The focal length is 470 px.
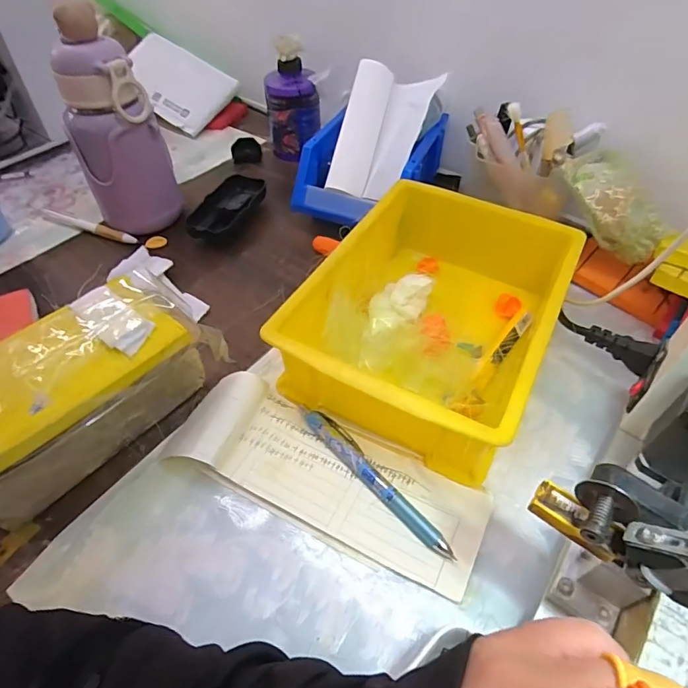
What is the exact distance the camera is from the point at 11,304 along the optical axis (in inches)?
17.24

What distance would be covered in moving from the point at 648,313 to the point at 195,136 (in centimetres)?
59.6

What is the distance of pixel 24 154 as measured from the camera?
23.52 inches

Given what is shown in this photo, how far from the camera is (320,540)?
30.3cm

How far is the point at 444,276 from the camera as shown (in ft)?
1.54

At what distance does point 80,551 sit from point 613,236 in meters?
0.48

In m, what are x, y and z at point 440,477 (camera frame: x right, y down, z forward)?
(0.066, 0.092, 0.327)

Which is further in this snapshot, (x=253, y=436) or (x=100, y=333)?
(x=253, y=436)

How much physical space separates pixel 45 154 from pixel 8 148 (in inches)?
1.68

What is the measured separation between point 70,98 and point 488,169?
0.39 m

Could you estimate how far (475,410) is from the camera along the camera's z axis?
1.139 feet

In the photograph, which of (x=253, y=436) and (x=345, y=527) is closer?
(x=345, y=527)

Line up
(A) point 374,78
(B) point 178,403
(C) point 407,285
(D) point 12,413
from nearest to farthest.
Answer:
(D) point 12,413, (B) point 178,403, (C) point 407,285, (A) point 374,78

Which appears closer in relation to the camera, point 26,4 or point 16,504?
point 16,504

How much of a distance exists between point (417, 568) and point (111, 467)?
22.0 cm

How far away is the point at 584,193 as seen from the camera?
0.41 meters

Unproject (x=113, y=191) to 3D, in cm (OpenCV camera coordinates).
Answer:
(-23.3, -15.5, 47.9)

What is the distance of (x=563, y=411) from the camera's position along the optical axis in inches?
14.68

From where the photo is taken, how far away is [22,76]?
0.55 metres

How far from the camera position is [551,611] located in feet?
0.86

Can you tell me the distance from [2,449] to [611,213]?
0.47 metres

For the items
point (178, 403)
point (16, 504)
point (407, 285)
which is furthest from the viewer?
point (407, 285)

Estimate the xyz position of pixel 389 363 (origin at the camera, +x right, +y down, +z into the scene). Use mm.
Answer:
(37, 16, 376)
